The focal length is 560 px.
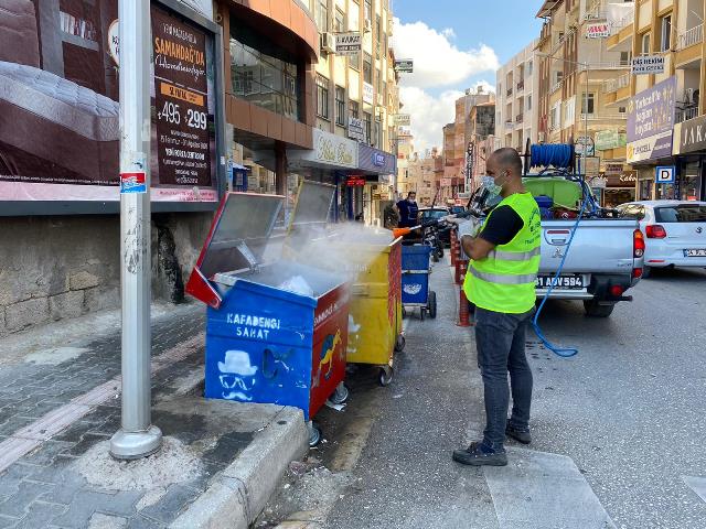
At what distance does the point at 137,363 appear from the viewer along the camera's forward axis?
116 inches

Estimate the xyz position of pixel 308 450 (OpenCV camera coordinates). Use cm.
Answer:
(-30, 123, 369)

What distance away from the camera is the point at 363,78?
31.5 m

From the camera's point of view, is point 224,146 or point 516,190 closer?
point 516,190

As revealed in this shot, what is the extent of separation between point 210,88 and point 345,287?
456cm

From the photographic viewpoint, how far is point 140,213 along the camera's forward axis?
2.91 meters

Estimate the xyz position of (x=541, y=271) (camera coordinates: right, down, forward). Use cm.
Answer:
(226, 9, 671)

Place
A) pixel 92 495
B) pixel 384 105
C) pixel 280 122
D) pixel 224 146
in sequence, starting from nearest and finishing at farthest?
1. pixel 92 495
2. pixel 224 146
3. pixel 280 122
4. pixel 384 105

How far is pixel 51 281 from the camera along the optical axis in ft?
18.9

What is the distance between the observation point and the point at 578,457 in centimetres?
362

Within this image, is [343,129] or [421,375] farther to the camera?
[343,129]

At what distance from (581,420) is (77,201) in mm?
4911

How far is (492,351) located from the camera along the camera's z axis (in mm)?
3508

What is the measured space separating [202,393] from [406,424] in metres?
1.52

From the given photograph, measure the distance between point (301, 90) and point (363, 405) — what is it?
16.0 m

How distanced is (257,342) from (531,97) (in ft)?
203

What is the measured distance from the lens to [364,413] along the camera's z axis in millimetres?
4383

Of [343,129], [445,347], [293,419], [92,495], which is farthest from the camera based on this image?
[343,129]

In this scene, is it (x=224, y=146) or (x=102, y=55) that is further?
(x=224, y=146)

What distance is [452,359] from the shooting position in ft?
19.4

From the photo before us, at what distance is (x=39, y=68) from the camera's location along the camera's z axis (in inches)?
200

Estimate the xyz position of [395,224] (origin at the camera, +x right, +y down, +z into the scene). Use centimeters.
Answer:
(105, -100, 1384)

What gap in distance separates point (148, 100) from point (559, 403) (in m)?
3.81
